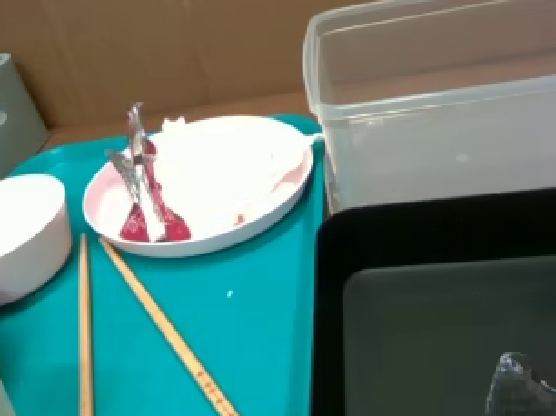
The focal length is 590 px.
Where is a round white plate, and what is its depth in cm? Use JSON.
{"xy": [242, 140], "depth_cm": 51.8}
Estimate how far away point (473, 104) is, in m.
0.32
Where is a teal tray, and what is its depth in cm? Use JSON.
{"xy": [235, 295], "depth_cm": 36.5}
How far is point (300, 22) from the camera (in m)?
0.59
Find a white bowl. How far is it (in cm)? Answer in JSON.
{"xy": [4, 218], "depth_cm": 47.2}
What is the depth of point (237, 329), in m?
0.34
